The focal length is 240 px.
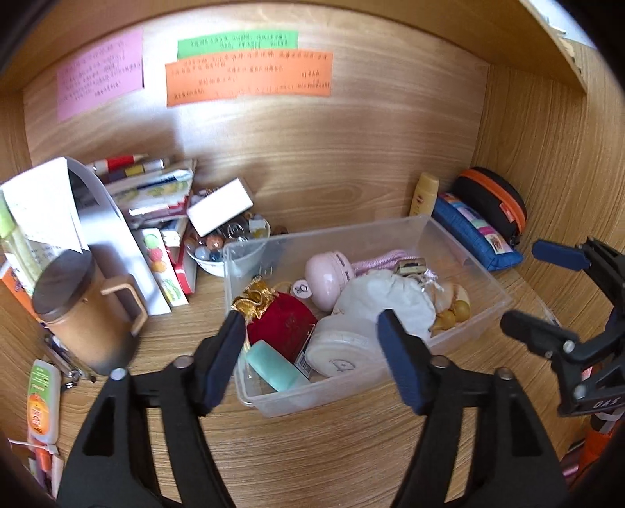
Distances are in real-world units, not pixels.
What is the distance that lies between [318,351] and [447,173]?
40.9cm

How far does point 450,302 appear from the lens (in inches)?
7.22

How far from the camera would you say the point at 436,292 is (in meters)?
0.188

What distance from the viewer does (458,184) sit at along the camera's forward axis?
14.62 inches

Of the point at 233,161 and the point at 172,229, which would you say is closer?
the point at 172,229

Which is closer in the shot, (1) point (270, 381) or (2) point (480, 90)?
(1) point (270, 381)

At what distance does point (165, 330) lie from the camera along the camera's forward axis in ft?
0.745

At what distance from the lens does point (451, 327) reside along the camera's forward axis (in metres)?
0.165

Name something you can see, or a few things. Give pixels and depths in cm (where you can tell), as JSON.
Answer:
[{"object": "lidded brown mug", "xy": [90, 312]}, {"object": "round white case", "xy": [340, 351], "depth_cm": 16.6}, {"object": "white cloth pouch", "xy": [386, 301], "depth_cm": 17.4}, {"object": "mint-green case", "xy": [273, 365], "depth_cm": 16.4}, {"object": "clear plastic box", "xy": [351, 231]}]

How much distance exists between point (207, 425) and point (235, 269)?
16.7cm

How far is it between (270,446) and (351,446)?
0.067 metres

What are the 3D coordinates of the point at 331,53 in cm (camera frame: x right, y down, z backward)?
(2.4, -25.1, -22.5)

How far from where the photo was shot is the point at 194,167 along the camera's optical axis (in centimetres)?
24.7

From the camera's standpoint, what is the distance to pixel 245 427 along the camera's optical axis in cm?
15.9

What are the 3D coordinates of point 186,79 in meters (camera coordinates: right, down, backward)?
(-0.147, -0.203, -0.197)

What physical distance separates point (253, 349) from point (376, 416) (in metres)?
0.124

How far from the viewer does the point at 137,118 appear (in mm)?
202

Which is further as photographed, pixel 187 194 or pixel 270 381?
pixel 187 194
